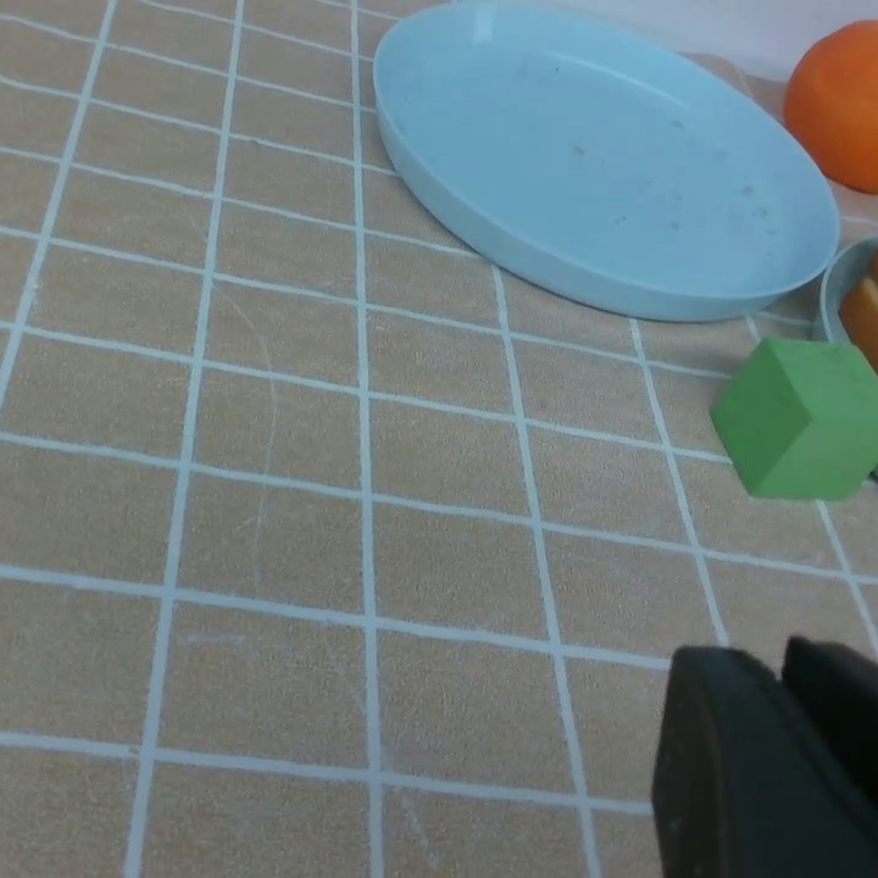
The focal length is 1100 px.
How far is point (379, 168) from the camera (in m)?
0.395
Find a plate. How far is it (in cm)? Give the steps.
Position in the image: (581, 150)
Opposite edges: (374, 63), (824, 268)
Span in pixels = √((824 - 374)² + (268 - 63)²) = 494 px
Real span ≈ 18.1 cm
Depth = focal length × real span / span in pixels = 1100 × 18.1 / 494 = 40.3 cm
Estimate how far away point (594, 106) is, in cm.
46.4
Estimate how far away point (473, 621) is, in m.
0.268
